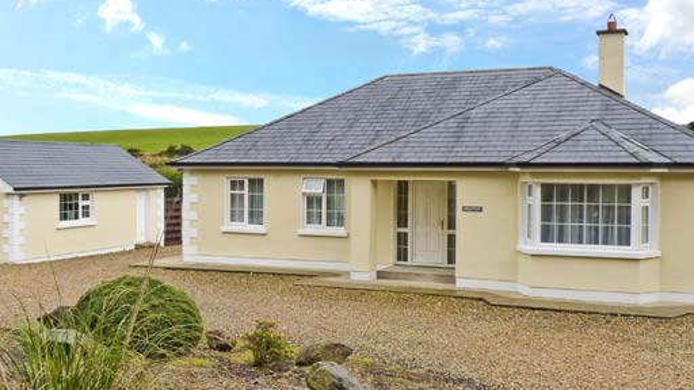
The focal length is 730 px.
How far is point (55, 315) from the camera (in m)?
6.535
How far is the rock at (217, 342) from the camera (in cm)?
927.3
